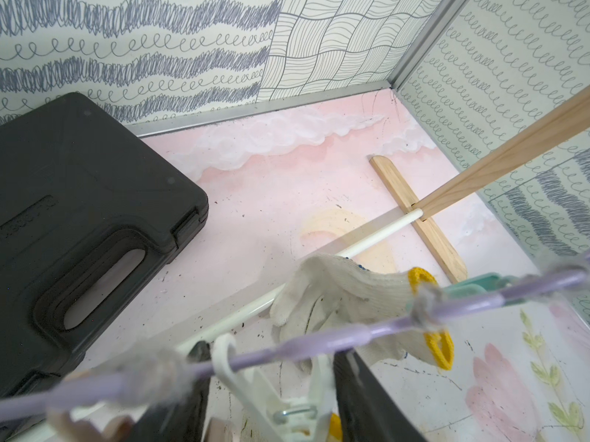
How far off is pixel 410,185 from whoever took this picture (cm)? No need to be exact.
The depth is 46 cm.
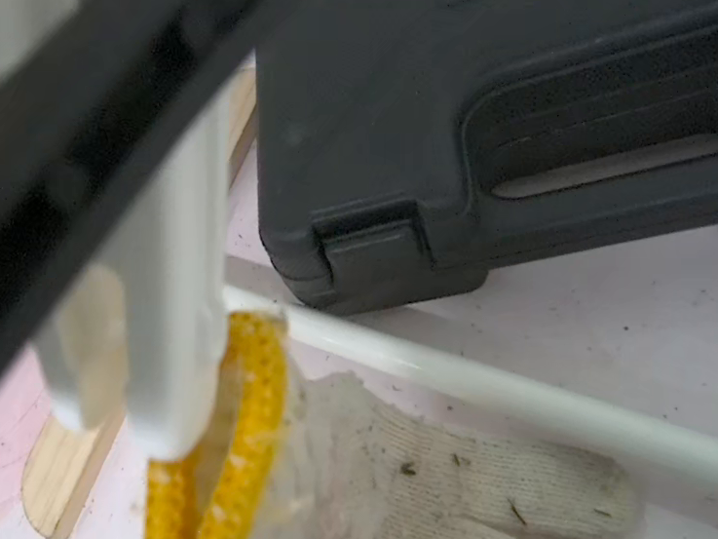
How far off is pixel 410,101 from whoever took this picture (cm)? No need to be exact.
The depth is 23 cm.
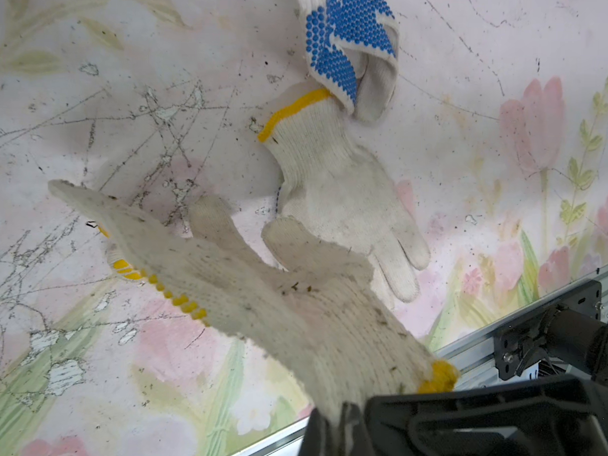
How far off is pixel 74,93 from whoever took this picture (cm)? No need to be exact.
The depth is 24 cm.
